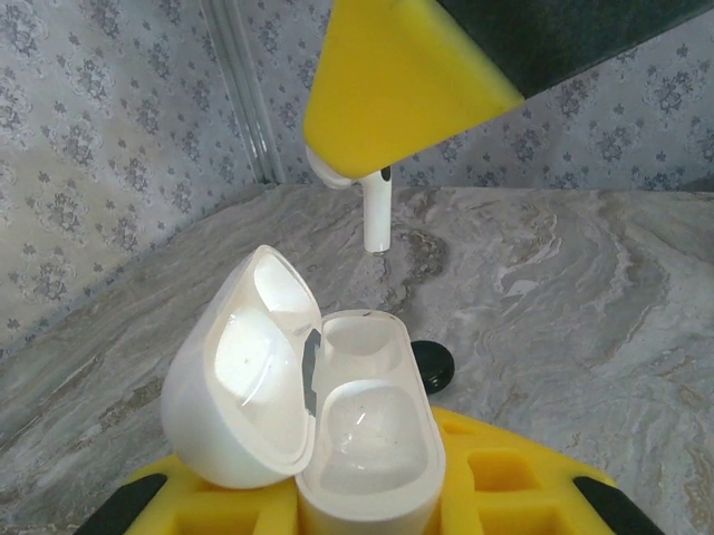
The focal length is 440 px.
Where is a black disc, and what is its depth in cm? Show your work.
Position in the image: (434, 366)
Endpoints: (428, 340), (443, 388)
Apparent span = √((443 − 428)² + (388 − 340)²) = 50 px
Actual span ≈ 4.1 cm
Depth = focal length × actual span / apparent span = 440 × 4.1 / 50 = 36.1 cm
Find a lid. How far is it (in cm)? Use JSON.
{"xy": [240, 390], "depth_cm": 5.8}
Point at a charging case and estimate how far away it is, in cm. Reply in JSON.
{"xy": [368, 447], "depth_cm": 6.2}
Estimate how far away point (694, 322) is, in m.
0.357
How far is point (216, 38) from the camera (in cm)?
73.1
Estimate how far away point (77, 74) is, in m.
0.540
